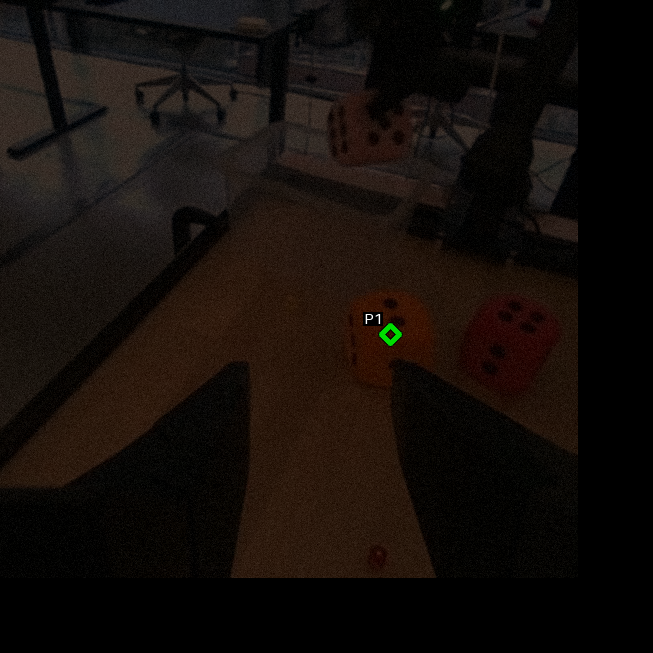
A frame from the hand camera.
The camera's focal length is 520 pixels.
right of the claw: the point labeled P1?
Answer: Yes.
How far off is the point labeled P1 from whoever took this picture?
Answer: Approx. 21.0 inches.
